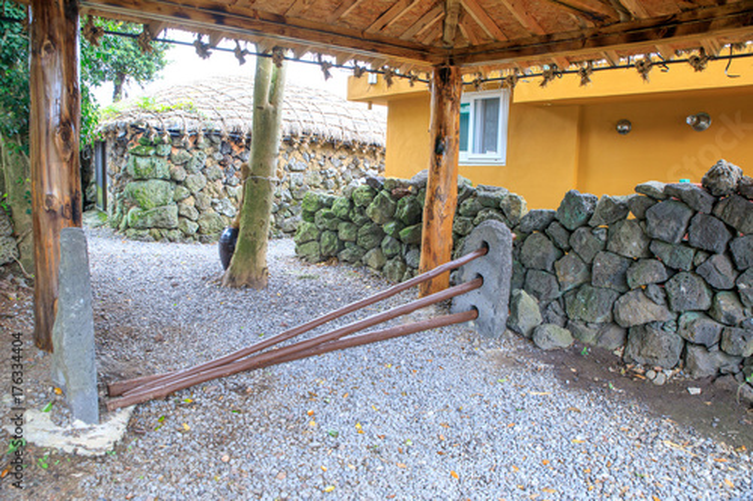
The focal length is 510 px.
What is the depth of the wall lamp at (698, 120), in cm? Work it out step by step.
Edges: (685, 121), (711, 121)
Real size ≈ 34.1 cm
Size in pixels = 711 - 685 = 26 px
Distance = focal length · real size / size in pixels = 510 · 34.1 / 26 = 668.9 cm
